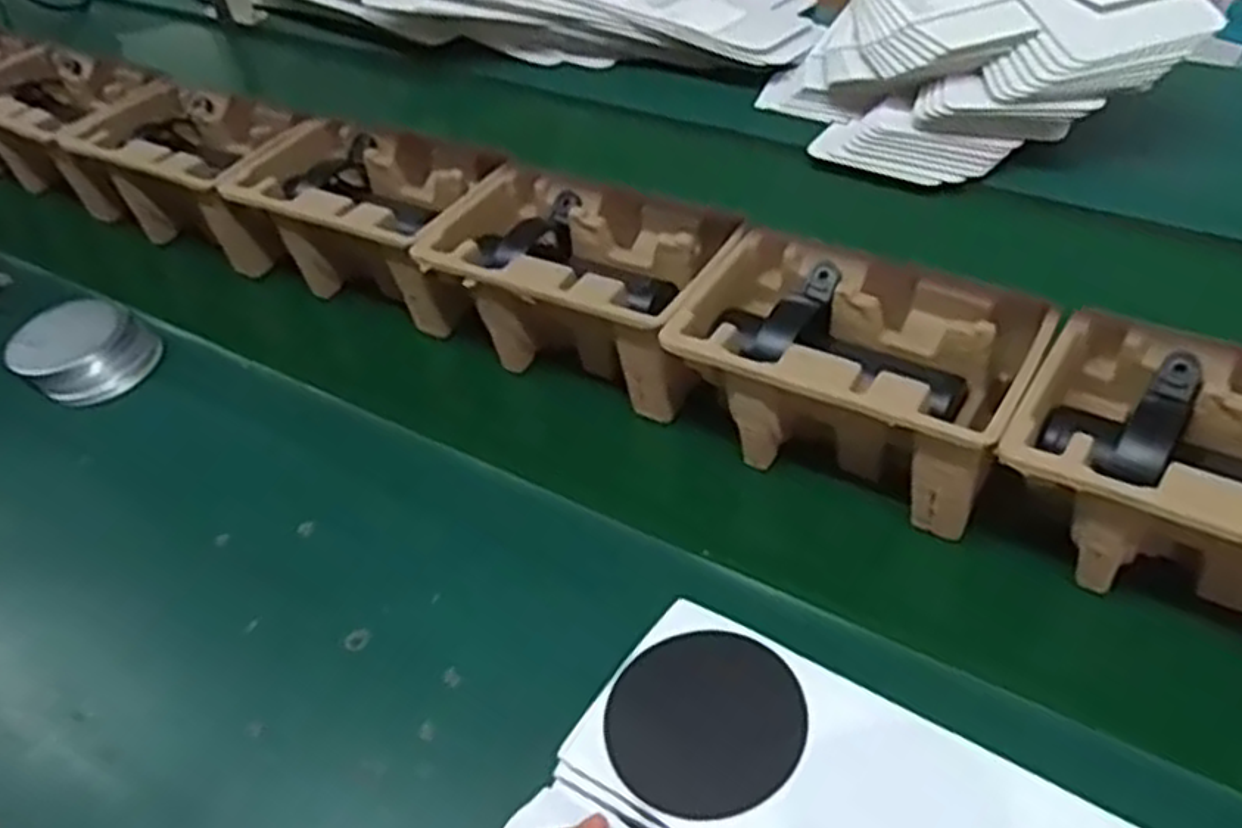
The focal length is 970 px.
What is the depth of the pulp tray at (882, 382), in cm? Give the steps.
Edge pixels: (678, 300), (1007, 425)
True size ≈ 24.0 cm
Size in the image = √((1007 - 678)² + (425 - 300)²) = 352 px
Distance from the camera = focal length · true size / size in the image = 970 · 24.0 / 352 = 66.1 cm
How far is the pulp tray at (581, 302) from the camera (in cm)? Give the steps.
Edge pixels: (413, 245), (668, 317)
True size ≈ 20.8 cm
Size in the image = √((668 - 413)² + (317 - 245)²) = 265 px
Distance from the camera = focal length · true size / size in the image = 970 · 20.8 / 265 = 76.1 cm
